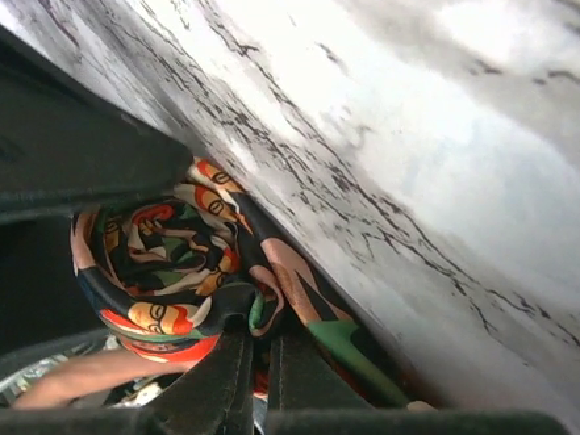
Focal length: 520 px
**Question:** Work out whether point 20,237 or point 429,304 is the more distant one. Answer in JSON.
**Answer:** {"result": "point 20,237"}

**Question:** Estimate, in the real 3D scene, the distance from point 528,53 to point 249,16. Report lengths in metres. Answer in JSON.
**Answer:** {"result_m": 0.043}

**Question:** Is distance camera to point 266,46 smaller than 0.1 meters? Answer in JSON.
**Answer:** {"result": true}

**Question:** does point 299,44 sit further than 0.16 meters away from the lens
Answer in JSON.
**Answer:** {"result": false}

